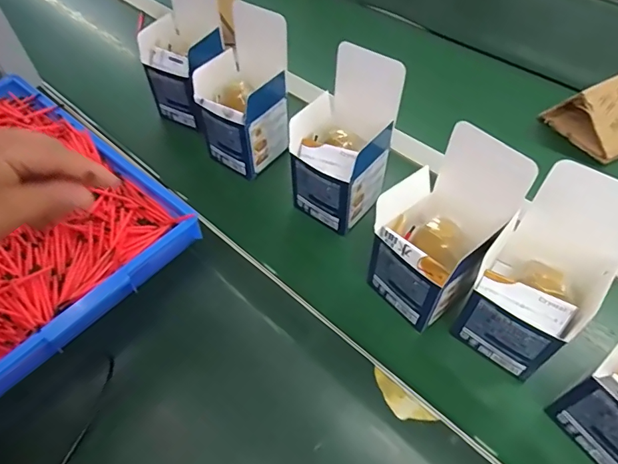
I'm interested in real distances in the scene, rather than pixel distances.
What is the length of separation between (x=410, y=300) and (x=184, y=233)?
0.818 feet

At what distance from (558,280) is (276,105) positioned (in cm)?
36.8

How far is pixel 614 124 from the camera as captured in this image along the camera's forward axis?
57.7 centimetres

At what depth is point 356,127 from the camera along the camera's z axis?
491mm

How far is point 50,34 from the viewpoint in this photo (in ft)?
2.160

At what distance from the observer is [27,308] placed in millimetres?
442

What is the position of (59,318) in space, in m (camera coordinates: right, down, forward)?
(-0.233, 0.081, 0.413)

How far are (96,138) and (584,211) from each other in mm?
560

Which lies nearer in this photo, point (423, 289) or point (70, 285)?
point (423, 289)

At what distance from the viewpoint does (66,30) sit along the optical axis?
677 mm

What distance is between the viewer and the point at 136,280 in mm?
476

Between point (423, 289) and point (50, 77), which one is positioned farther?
point (50, 77)

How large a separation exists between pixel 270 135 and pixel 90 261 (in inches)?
10.34

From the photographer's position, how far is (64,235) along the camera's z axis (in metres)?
0.501

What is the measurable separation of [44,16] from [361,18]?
1.877 ft

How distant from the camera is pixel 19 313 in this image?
43.7cm

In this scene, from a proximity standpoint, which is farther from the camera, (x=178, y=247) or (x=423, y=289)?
(x=178, y=247)

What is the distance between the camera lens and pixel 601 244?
0.360 metres

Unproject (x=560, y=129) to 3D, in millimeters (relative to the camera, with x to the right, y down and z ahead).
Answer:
(358, -146, 630)

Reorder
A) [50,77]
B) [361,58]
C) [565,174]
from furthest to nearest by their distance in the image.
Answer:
1. [50,77]
2. [361,58]
3. [565,174]

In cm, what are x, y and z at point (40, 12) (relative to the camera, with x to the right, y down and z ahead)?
(-38.7, -31.6, 63.3)

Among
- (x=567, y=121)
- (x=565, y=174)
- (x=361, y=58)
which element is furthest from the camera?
(x=567, y=121)

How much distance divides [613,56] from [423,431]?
780mm
